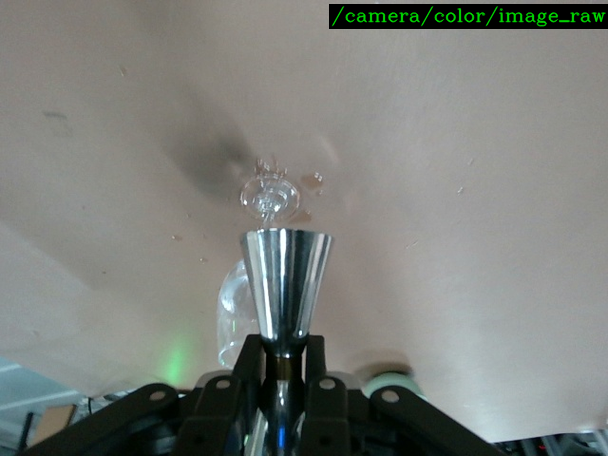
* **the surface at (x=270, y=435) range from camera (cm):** 13.6
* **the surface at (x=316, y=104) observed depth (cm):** 34.5
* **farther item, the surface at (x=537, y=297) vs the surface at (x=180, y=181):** surface at (x=537, y=297)
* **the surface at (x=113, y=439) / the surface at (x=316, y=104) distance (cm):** 31.1
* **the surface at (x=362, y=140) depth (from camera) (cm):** 37.4
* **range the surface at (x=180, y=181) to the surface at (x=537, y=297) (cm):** 56.6
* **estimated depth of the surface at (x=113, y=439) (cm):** 9.4
